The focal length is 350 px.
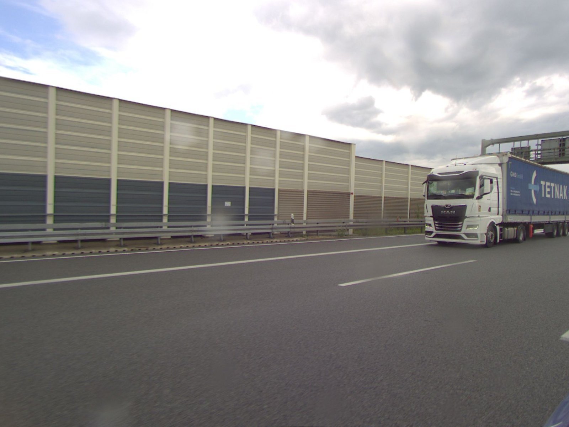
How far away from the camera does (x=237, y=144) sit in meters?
17.3

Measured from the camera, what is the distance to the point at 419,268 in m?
8.68

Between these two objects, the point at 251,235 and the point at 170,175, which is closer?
the point at 170,175

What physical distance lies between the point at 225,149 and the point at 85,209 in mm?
6315

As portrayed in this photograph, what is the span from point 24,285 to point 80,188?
738 centimetres

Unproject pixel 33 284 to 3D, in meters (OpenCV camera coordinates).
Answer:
(-4.81, 1.31, 7.08)

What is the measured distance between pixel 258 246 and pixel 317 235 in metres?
5.65

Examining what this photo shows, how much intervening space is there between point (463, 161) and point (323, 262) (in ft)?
32.6

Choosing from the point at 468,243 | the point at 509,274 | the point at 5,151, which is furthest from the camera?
the point at 468,243

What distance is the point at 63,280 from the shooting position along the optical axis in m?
7.30

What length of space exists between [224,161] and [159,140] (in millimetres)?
3115

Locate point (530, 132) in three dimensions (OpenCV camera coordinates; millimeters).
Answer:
(24171, -7659, 33456)

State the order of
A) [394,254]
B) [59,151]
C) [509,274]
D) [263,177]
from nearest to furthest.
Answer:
[509,274], [394,254], [59,151], [263,177]

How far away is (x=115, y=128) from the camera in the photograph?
1403 cm

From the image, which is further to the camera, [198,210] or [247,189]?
[247,189]

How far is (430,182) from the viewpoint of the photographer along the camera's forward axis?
16.1 meters

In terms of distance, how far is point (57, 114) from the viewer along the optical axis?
12974 millimetres

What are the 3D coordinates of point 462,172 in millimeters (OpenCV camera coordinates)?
(7551, -1680, 14601)

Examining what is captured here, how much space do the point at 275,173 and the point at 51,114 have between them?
980 centimetres

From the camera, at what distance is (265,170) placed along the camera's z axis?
18.4 m

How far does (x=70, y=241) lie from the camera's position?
13.5 meters

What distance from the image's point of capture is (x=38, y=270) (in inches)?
327

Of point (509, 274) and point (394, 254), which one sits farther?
point (394, 254)
